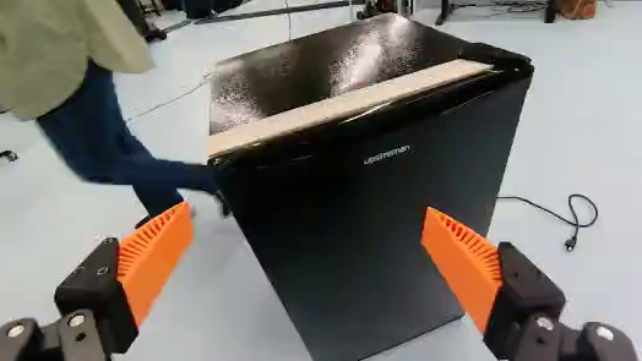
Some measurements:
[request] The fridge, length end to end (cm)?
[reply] Around 86.5 cm.
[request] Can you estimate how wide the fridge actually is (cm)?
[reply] Around 45.6 cm.
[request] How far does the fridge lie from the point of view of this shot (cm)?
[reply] Around 46.3 cm.
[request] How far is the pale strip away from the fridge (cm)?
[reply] Around 15.5 cm.
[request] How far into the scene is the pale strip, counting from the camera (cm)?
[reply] Around 41.6 cm.
